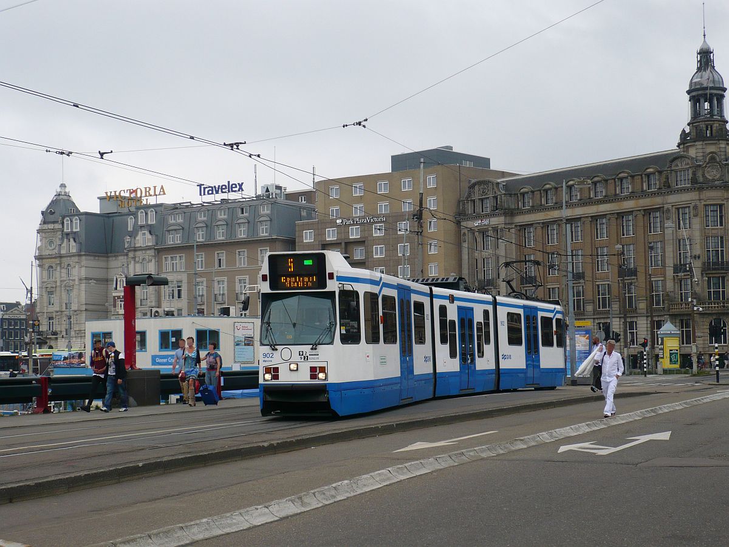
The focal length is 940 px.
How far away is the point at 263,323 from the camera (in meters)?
18.2

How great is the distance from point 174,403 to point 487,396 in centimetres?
901

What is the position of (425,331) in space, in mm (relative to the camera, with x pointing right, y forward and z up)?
(1483, 22922, -1409)

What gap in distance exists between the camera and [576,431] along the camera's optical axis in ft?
50.0

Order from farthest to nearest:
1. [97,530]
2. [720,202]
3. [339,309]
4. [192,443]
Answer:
[720,202]
[339,309]
[192,443]
[97,530]

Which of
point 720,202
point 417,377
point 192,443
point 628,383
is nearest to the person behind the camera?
point 192,443

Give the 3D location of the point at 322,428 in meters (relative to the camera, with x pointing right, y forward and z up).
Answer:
(-0.73, 16.22, -2.66)

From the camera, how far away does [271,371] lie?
58.7 ft

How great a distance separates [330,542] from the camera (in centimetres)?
709

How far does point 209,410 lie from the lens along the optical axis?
23609mm

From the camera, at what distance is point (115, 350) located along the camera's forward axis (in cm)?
2289

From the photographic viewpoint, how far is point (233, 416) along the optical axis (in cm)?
2044

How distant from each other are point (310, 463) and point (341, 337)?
592 cm

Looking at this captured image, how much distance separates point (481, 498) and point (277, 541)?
98.2 inches

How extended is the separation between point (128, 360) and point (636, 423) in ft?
45.2

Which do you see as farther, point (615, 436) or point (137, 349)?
point (137, 349)

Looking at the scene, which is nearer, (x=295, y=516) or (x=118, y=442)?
(x=295, y=516)

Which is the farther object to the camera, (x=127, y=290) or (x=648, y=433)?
(x=127, y=290)

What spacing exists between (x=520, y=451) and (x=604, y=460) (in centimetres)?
142

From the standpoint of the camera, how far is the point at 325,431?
15.3 metres

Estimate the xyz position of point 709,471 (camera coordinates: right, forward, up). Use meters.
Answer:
(3.82, 10.45, -2.20)

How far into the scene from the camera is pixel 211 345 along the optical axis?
81.2 ft

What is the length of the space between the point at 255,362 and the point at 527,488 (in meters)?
41.5
